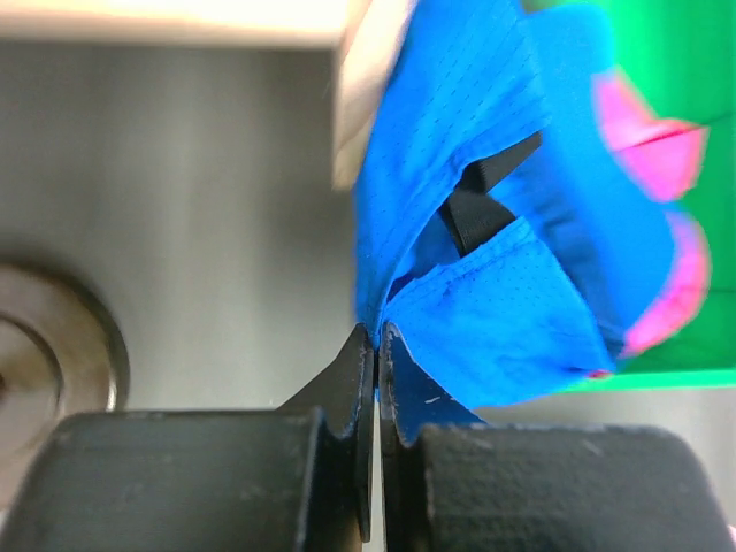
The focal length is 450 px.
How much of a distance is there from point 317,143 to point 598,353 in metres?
0.229

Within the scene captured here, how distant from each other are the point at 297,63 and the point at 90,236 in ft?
0.616

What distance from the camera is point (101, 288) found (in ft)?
0.988

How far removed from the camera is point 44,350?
27.2 centimetres

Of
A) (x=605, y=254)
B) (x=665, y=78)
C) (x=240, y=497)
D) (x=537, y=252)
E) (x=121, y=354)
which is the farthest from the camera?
(x=665, y=78)

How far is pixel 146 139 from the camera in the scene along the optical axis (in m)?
0.308

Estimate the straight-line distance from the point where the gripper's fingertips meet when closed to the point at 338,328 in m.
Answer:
0.178

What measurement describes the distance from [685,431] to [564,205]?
245 mm

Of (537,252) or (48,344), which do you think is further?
(48,344)

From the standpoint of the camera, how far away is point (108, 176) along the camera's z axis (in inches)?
11.95

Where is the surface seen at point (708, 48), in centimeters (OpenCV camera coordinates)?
(24.3, -16.5, 32.2)

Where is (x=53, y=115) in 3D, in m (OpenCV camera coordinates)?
(-0.216, -0.109, 0.299)

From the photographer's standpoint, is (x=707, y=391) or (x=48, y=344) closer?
(x=48, y=344)

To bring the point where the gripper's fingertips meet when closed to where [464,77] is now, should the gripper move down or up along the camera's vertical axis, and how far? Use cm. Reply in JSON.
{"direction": "up", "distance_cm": 9.3}

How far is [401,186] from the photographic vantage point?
16.2 centimetres

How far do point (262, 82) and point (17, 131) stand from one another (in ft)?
0.541

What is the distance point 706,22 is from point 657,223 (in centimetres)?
18.0

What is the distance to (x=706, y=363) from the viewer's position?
0.310 meters

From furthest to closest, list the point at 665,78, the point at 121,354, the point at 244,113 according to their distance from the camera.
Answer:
the point at 665,78 > the point at 244,113 > the point at 121,354

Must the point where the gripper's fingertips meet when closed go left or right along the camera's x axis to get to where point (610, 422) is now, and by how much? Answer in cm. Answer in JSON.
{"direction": "right", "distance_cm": 1.7}

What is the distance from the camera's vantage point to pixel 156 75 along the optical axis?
310mm

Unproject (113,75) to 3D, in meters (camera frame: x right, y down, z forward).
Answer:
(-0.179, -0.138, 0.305)

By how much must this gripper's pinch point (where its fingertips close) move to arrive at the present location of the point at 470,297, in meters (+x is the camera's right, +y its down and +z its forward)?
(0.040, -0.010, 0.041)

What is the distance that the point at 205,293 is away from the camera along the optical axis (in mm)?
311

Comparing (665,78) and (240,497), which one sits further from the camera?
(665,78)

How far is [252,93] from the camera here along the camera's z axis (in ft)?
1.047

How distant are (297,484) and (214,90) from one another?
337 millimetres
